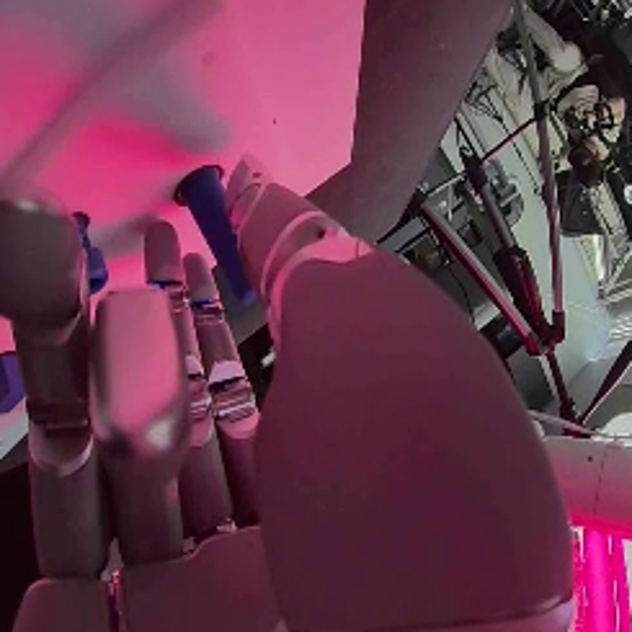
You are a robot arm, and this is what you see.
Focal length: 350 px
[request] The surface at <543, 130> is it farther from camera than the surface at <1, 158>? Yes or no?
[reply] Yes
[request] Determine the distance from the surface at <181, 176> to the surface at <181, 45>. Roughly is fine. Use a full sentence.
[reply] The distance from the surface at <181, 176> to the surface at <181, 45> is 2 inches.
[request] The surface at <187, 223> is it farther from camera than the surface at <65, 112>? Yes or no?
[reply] Yes
